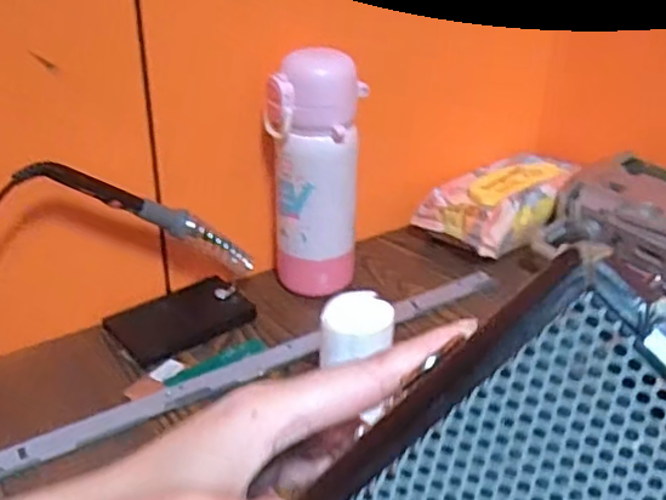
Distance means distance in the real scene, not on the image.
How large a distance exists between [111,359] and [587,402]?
1.581 ft

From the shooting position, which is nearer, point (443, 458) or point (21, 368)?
point (443, 458)

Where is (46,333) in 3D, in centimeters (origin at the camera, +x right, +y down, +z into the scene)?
(-23.4, 6.8, 60.1)

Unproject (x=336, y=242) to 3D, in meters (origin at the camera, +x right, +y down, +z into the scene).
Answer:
(0.003, -0.007, 0.639)

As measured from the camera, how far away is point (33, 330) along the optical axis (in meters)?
0.59

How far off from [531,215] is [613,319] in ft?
1.90

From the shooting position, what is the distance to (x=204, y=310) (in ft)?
2.05

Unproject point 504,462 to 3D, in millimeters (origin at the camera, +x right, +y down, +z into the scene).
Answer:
(37, 45, 157)

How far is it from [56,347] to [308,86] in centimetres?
29.1

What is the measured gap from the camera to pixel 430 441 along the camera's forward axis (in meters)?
0.16

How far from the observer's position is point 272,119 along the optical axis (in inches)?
23.35

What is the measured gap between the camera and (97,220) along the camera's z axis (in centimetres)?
56.8

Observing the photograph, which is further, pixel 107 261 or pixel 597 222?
pixel 597 222

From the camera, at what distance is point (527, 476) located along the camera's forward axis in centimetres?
15.6

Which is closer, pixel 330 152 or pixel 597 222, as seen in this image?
pixel 330 152

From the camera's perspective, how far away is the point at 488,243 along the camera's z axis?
2.264 ft

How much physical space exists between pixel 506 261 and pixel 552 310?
585 mm

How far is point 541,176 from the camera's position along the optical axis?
744 mm

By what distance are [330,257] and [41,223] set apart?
9.36 inches

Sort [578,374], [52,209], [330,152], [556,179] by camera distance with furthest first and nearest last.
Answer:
1. [556,179]
2. [330,152]
3. [52,209]
4. [578,374]

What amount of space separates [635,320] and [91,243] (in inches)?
19.57

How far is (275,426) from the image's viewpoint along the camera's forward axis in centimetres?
20.1

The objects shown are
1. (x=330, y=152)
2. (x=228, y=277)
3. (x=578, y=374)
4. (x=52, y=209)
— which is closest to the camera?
(x=578, y=374)
